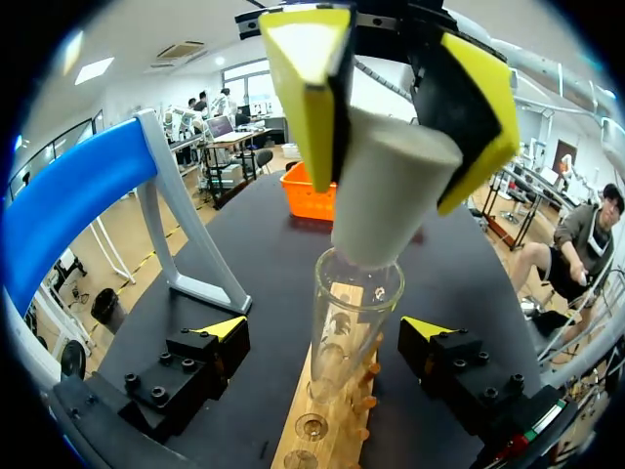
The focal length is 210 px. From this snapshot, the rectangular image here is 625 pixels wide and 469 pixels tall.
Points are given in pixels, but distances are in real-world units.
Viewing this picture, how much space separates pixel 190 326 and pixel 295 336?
154mm

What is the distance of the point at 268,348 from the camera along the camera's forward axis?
8.88 inches

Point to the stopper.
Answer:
(391,195)

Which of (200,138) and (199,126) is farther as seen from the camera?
(200,138)

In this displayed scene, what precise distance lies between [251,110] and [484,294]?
614.0 centimetres

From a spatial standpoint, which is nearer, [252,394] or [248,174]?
[252,394]

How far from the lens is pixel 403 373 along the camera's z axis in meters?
0.20

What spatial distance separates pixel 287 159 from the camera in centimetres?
339.4

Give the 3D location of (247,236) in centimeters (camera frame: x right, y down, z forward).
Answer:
(-15.1, -1.5, 39.8)

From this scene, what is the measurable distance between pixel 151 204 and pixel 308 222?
310 mm

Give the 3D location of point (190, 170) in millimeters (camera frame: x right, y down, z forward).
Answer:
(-2590, -1456, 3295)

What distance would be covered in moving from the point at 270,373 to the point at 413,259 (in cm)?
29.7

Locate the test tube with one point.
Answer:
(342,317)

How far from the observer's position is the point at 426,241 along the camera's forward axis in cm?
39.4

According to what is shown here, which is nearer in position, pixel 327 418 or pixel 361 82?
pixel 327 418

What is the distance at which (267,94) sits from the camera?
13.977ft

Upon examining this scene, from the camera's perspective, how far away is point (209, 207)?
2.11m

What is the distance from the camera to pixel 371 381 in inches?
7.19

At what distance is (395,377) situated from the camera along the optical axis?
0.19 m
